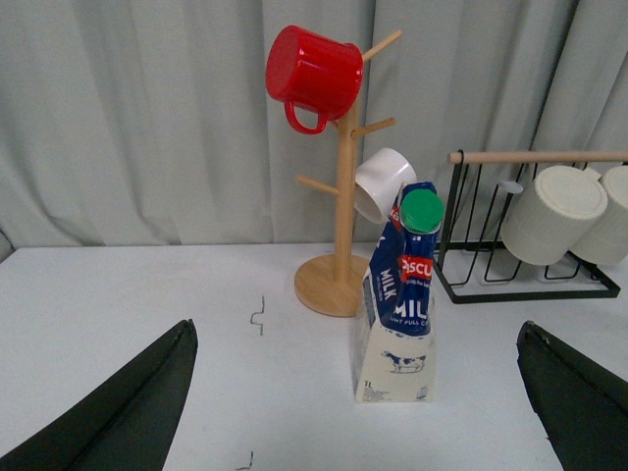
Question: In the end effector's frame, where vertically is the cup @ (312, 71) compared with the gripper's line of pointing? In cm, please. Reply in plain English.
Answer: The vertical component of the cup @ (312, 71)'s offset from the gripper axis, in the wrist image, is 2.9 cm up.

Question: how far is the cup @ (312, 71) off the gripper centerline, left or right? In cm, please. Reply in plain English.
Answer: The lateral offset of the cup @ (312, 71) from the gripper fingertips is 1.0 cm left.

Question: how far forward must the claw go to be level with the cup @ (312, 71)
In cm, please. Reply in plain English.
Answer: Moving straight along its axis, the tool tip reaches the level of the cup @ (312, 71) after 28.7 cm.

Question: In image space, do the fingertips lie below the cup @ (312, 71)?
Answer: Yes.

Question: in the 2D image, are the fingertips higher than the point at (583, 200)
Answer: No.

